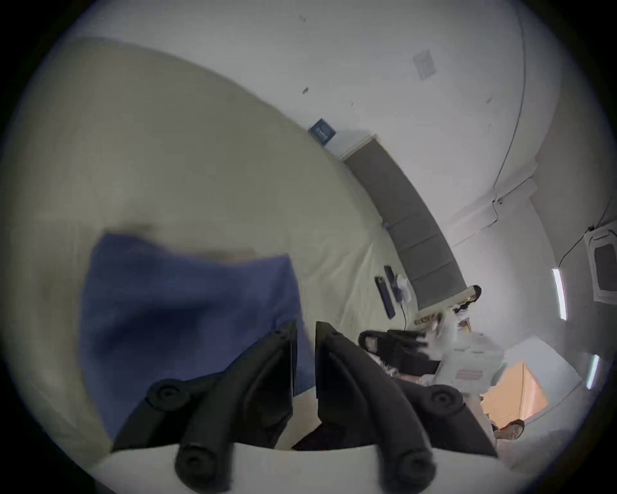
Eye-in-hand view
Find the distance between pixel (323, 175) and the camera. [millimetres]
620 millimetres.
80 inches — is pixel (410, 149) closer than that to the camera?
Yep.
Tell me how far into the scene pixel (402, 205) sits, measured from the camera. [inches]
35.6 inches.
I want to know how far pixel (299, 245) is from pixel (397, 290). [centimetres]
53.5 centimetres.
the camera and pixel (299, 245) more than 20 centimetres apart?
Yep.
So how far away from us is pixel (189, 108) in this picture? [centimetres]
24.2 centimetres.
